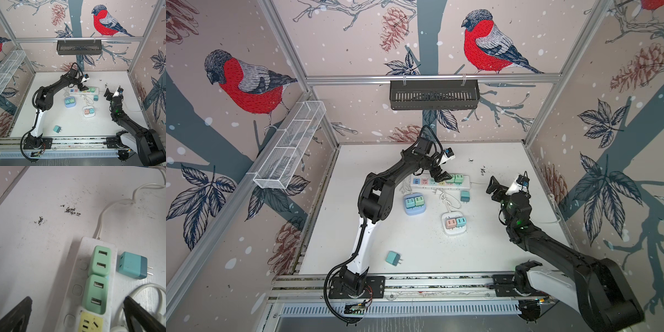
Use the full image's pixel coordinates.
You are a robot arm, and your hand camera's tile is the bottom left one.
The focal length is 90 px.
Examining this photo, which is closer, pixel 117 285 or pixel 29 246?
pixel 117 285

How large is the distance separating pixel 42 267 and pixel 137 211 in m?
0.300

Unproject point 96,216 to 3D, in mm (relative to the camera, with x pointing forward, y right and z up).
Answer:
(267, 37, 88)

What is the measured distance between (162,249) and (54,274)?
25.9cm

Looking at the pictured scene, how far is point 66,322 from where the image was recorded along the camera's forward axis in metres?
0.140

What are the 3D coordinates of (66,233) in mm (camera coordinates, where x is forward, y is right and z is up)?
(239, -45, 39)

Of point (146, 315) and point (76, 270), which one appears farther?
point (76, 270)

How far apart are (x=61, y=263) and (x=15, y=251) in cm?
11.5

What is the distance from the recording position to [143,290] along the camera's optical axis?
0.197 meters

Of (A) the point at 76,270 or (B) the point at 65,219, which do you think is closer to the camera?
(A) the point at 76,270

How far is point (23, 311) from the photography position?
79 millimetres

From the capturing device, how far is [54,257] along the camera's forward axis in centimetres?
21.2

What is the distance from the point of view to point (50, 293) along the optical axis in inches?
7.14

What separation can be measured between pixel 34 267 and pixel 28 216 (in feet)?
0.465

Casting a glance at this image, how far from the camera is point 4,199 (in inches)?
11.02

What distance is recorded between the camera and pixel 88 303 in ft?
0.367

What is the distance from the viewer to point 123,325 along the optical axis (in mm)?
169
